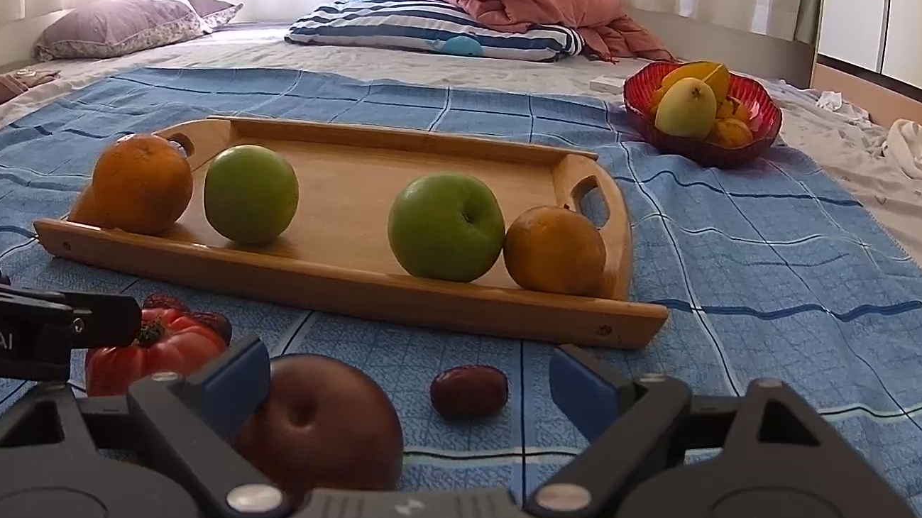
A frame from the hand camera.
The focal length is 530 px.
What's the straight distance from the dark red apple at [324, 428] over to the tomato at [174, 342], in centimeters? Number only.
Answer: 7.2
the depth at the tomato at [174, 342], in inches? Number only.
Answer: 7.1
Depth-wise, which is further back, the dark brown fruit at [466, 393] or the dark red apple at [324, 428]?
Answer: dark brown fruit
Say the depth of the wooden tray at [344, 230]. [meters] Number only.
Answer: 0.337
